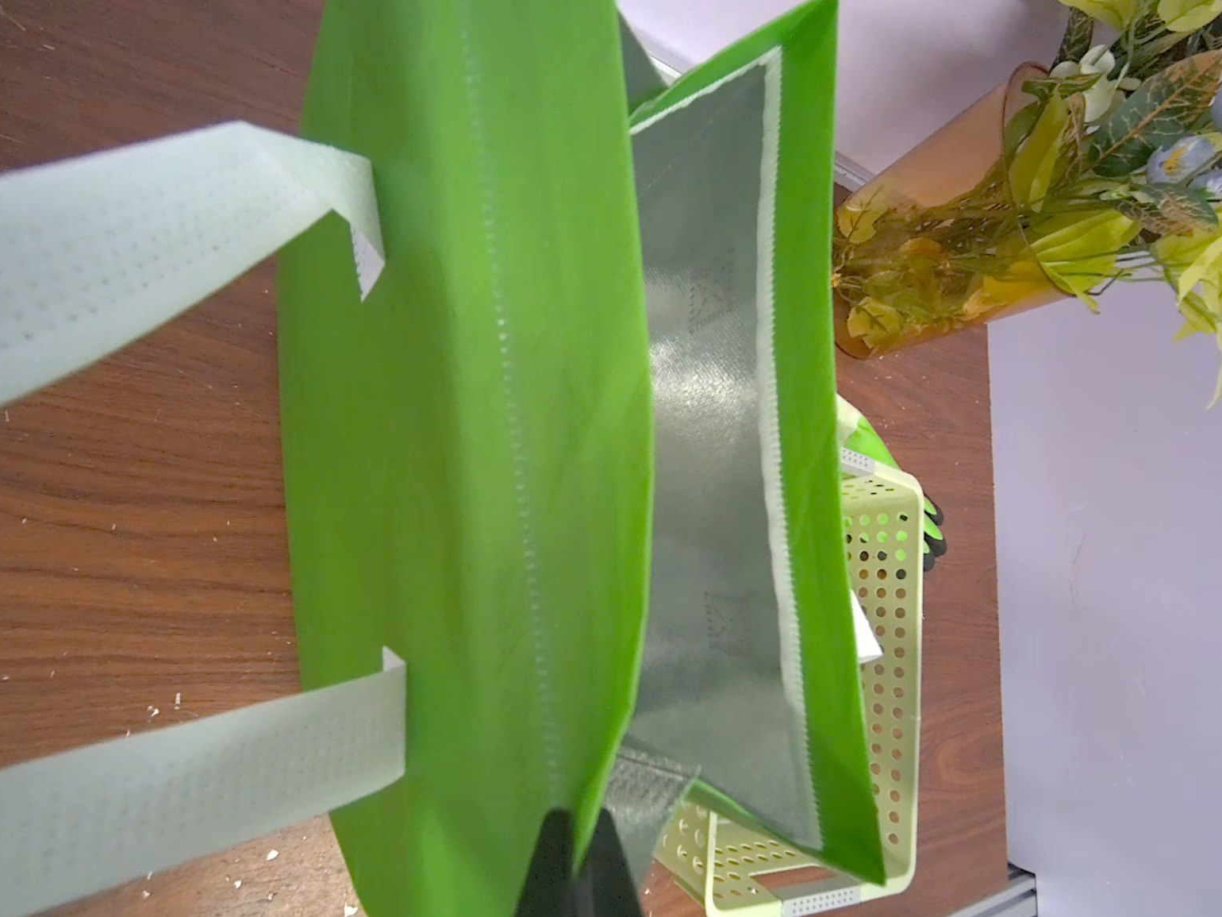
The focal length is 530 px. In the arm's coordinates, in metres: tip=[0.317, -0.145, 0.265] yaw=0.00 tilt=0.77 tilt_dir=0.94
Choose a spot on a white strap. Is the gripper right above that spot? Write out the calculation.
White strap: at (8, 275)
Where the gripper would land: (557, 812)
Error right in the image: about -0.081 m
Error up in the image: about 0.078 m
Image right, in the arm's axes = (cos(yaw), sin(yaw)) = (cos(0.00), sin(0.00)) = (1.000, 0.000)
Image up, in the arm's axes = (-sin(yaw), cos(yaw)) = (0.000, 1.000)
Move = error right * image right + error up * image up = -0.081 * (1.000, 0.000) + 0.078 * (0.000, 1.000) = (-0.081, 0.078) m
New position = tip + move = (0.317, -0.145) + (-0.081, 0.078) = (0.236, -0.067) m
Length of the move = sqrt((-0.081)^2 + 0.078^2) = 0.112 m
Lined up (within 0.02 m)? 0.112 >= 0.02, so no
